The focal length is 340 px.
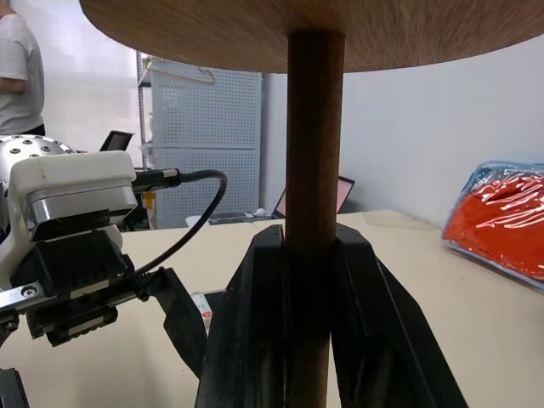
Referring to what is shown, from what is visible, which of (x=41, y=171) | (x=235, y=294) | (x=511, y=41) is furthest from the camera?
(x=41, y=171)

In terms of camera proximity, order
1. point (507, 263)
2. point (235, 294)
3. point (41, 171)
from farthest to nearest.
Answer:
point (507, 263) > point (41, 171) > point (235, 294)

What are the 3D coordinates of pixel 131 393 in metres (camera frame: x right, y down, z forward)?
(-0.109, 0.153, 0.266)

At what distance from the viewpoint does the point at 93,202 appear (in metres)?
0.143

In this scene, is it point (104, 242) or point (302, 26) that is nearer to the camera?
point (302, 26)

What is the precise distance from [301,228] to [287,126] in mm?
25

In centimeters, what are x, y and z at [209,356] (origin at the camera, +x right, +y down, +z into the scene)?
(-1.0, 2.7, 5.9)

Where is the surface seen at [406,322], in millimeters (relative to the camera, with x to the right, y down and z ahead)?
(25, 22, 61)

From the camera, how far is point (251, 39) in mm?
86

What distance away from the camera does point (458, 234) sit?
1.927ft

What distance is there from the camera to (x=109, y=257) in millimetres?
176

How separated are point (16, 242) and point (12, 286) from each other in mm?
27

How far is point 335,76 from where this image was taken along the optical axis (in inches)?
3.12

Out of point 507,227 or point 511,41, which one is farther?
point 507,227

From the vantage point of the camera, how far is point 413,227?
2.388 ft

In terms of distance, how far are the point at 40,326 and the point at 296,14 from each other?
7.56 inches

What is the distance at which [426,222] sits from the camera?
0.763 meters

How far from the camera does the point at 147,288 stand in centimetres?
19.7

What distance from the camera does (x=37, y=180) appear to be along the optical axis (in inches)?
5.18

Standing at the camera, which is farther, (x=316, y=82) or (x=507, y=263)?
(x=507, y=263)

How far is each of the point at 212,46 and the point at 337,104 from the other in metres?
0.041

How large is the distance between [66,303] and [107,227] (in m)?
0.048

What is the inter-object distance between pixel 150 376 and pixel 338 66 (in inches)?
11.67
